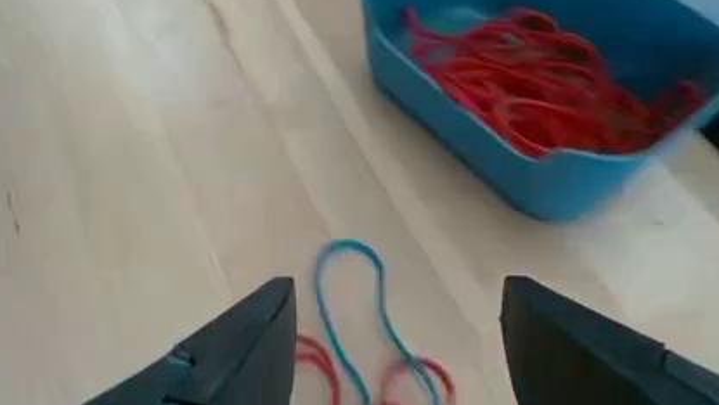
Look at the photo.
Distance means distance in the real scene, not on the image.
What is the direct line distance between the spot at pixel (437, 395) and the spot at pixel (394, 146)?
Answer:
Somewhere around 124 millimetres.
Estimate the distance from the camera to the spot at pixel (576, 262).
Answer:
259 millimetres or so.
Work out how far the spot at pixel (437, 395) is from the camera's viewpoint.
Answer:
Depth: 223 millimetres.
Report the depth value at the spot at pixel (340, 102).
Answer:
I'd say 293 millimetres.
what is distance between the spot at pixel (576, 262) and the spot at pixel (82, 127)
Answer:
Straight line: 245 millimetres.
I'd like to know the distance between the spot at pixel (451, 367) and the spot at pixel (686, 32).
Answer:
The distance is about 185 millimetres.
